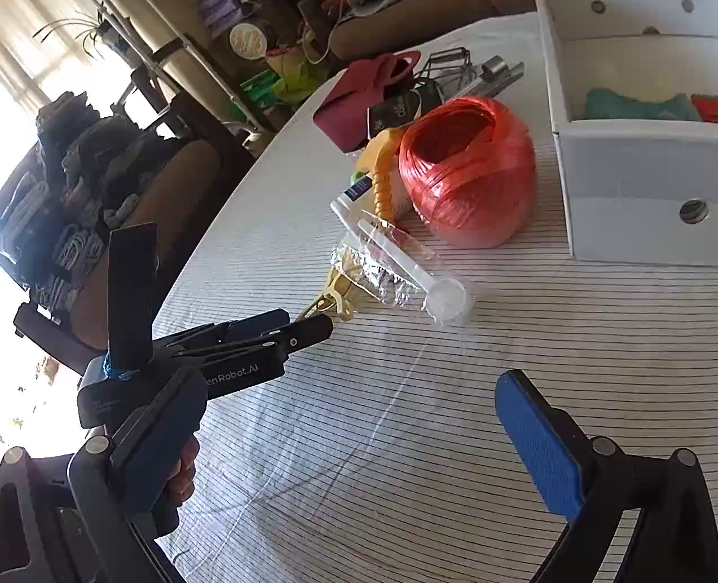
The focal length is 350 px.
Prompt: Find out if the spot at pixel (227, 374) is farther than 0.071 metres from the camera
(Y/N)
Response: Y

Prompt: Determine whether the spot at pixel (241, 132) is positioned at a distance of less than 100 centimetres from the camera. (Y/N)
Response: N

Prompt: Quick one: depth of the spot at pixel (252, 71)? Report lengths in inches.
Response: 63.9

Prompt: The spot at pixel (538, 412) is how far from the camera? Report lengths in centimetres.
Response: 8.4

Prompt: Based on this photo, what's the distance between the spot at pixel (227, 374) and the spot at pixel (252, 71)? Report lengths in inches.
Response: 79.2

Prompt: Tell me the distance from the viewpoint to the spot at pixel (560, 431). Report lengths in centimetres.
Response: 7.4

